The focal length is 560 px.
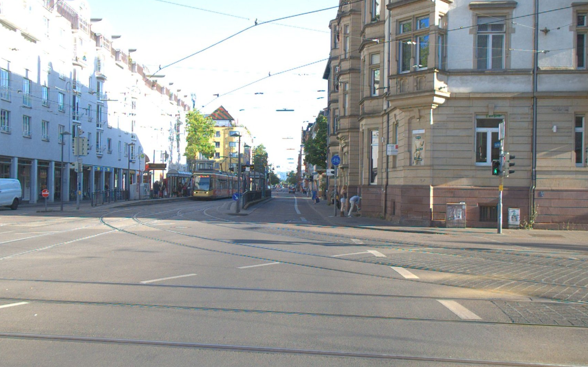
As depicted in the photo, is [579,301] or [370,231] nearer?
[579,301]

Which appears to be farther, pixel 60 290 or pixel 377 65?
pixel 377 65

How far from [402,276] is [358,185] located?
23126mm

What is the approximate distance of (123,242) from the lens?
47.8 ft

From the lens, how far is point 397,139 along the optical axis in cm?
2817

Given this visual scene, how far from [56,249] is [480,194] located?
17431 mm

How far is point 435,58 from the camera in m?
23.4

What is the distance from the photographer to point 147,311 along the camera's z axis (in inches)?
266

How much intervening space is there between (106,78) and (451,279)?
57.0 meters

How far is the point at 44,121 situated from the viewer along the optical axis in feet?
152

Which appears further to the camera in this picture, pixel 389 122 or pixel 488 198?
pixel 389 122

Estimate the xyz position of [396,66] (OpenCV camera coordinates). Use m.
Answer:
(4.59, -4.98, 24.87)

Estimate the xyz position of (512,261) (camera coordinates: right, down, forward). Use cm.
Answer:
(482, 165, 1229)

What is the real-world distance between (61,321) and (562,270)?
9261 mm

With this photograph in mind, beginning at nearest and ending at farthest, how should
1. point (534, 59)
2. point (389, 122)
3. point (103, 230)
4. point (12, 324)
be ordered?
point (12, 324) < point (103, 230) < point (534, 59) < point (389, 122)

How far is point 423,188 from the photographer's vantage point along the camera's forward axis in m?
24.2

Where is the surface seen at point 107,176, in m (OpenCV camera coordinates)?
(-24.19, -0.82, 72.03)

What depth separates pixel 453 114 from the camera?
2403cm

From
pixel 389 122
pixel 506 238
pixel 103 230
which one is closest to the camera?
pixel 103 230

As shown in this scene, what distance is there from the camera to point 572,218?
2321 cm

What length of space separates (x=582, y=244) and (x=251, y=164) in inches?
1445

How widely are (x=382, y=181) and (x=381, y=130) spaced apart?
2.66 meters

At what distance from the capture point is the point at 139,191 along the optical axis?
4762cm
